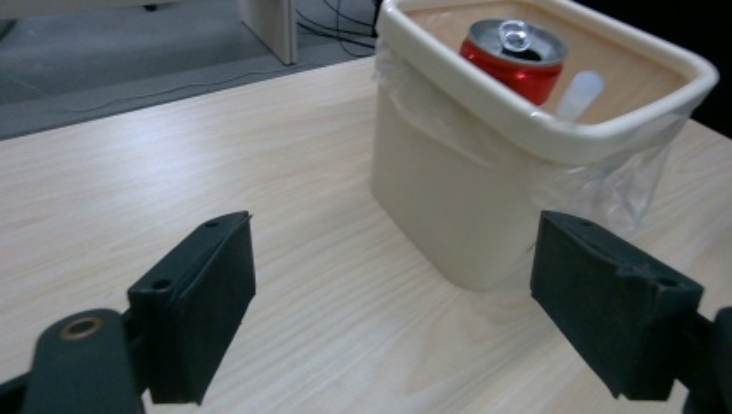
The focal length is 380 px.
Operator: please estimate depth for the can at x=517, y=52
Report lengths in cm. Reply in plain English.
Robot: The can at x=517, y=52 has a depth from the camera of 20.1 cm.
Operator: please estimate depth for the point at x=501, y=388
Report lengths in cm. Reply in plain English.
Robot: The point at x=501, y=388 has a depth from the camera of 22.7 cm.
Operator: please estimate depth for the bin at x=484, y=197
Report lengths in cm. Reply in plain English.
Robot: The bin at x=484, y=197 has a depth from the camera of 21.0 cm.
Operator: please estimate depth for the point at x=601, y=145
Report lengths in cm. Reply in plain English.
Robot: The point at x=601, y=145 has a depth from the camera of 16.2 cm.
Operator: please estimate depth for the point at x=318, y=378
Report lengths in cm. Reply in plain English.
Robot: The point at x=318, y=378 has a depth from the camera of 22.0 cm.
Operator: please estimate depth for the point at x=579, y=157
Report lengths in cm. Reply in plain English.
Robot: The point at x=579, y=157 has a depth from the camera of 16.3 cm.
